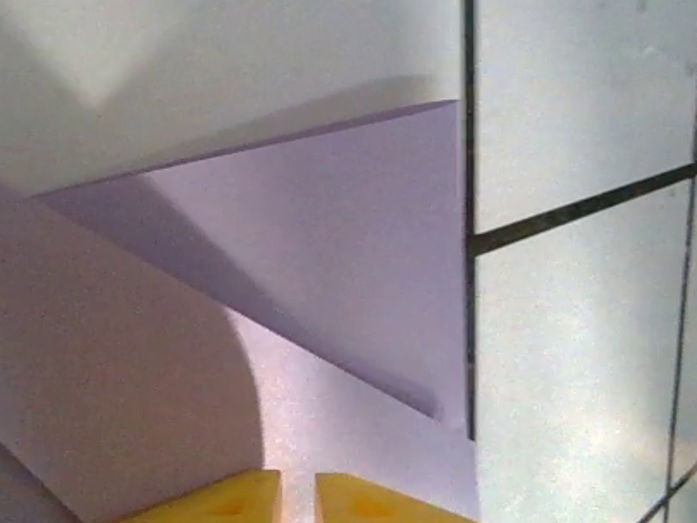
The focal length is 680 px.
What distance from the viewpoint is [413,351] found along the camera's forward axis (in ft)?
0.379

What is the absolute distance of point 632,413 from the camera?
186 mm

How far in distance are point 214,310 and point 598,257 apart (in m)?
0.103

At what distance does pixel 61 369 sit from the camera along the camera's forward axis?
72mm

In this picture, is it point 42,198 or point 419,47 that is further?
point 419,47

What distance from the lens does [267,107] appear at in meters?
0.086

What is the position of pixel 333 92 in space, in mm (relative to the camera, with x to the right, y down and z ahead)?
(-2, -23, 94)

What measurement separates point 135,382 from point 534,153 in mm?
88

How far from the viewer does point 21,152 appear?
0.214ft

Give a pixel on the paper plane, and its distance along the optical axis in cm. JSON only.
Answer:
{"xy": [307, 253], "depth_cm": 9.5}

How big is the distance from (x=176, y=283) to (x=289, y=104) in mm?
28

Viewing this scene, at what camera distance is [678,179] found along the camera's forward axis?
183mm

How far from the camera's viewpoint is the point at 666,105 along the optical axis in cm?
17.1

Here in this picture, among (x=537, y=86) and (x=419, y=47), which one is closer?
(x=419, y=47)

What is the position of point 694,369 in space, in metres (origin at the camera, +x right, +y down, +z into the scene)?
(0.104, 0.033, 0.215)

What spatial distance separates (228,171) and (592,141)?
93mm

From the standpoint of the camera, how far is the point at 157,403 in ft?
0.267
